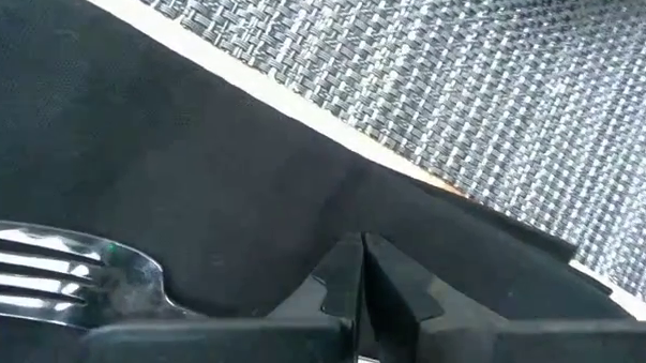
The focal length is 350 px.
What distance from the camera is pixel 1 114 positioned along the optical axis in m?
0.103

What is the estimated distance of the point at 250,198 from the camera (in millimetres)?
127

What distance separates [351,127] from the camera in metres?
0.131

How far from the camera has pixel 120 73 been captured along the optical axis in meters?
0.111

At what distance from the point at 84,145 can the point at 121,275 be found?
0.144ft

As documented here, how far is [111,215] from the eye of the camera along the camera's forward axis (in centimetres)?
11.4

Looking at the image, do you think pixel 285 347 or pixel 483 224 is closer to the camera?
pixel 285 347

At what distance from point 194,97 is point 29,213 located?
0.061 meters

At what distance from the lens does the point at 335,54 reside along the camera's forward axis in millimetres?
125

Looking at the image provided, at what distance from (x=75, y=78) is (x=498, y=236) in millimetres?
174

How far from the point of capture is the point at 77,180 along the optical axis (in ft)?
0.363

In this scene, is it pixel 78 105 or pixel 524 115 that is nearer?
pixel 78 105

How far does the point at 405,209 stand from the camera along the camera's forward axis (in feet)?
0.466

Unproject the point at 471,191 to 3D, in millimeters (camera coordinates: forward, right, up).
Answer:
(148, 64, -4)

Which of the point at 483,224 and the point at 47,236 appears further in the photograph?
the point at 483,224

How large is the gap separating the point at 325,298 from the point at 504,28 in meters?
0.138

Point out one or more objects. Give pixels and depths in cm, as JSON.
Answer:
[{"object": "fork", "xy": [59, 274], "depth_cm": 10.9}]

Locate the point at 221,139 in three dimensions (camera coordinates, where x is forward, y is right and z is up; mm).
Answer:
(122, -36, 15)
